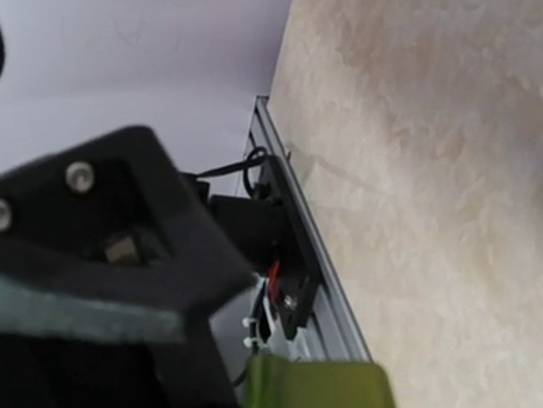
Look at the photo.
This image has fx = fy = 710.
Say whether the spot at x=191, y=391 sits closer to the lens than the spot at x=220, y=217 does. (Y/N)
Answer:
Y
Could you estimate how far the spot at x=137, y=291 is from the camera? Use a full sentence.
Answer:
The spot at x=137, y=291 appears at a camera distance of 11.2 cm.
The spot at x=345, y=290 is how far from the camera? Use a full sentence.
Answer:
In this image, the depth of the spot at x=345, y=290 is roughly 46.1 cm.
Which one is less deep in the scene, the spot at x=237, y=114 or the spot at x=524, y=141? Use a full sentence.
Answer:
Of the spot at x=237, y=114 and the spot at x=524, y=141, the shallower in depth is the spot at x=524, y=141.
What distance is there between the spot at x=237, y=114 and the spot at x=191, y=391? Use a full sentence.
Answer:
The distance from the spot at x=237, y=114 to the spot at x=191, y=391 is 61.4 cm.
